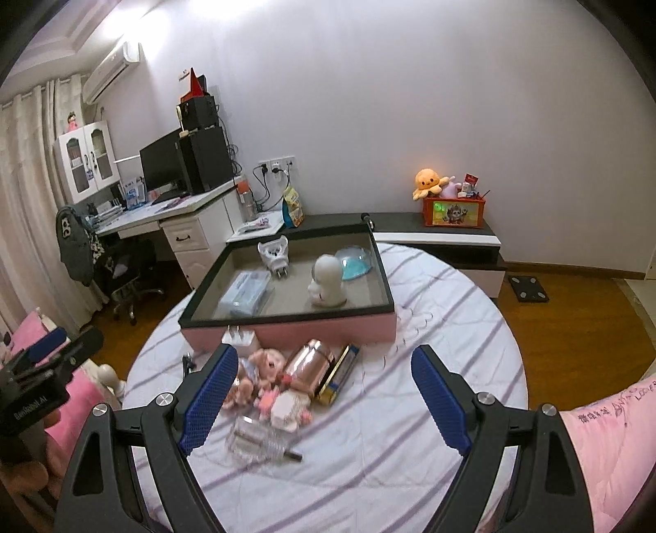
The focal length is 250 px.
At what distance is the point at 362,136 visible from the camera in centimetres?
121.0

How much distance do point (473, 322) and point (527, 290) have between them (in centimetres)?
141.3

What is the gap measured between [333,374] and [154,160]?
1.91 m

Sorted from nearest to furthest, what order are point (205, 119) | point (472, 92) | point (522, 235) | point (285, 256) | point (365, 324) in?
point (365, 324) < point (285, 256) < point (472, 92) < point (205, 119) < point (522, 235)

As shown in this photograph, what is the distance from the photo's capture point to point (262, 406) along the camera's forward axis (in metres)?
0.23

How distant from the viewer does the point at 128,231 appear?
128.7 cm

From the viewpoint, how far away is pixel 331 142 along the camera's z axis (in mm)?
1268

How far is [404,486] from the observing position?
0.15 m

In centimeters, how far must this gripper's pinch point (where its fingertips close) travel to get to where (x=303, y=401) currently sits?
12.9

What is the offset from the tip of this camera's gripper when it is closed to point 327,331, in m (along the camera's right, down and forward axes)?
(0.004, 0.020, 0.154)

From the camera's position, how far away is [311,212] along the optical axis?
1.55 m

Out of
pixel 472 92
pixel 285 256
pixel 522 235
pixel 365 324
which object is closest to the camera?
pixel 365 324

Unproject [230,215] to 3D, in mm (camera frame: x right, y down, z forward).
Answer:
(-545, -386, 1385)

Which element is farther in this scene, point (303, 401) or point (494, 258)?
point (494, 258)

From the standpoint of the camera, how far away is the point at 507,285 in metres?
1.29

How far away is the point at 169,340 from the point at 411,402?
0.35m

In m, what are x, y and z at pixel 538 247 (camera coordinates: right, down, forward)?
(1.466, -0.232, 1.244)

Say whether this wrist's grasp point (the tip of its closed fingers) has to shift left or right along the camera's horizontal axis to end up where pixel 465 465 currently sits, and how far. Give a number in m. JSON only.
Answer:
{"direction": "right", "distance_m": 0.035}

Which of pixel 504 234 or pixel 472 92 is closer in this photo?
pixel 472 92

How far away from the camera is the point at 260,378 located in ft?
0.83

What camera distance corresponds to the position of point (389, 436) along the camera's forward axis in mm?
196

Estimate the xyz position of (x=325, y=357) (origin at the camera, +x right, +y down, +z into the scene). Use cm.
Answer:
(0.3, 8.0, 25.5)

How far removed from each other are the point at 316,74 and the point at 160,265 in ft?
7.07

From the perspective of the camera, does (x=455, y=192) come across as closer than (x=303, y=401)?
No

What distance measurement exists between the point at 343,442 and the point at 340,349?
118mm

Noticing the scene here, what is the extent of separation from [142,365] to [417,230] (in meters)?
1.22

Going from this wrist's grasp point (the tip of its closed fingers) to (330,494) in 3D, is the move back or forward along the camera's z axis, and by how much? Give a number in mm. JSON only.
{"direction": "forward", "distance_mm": 28}
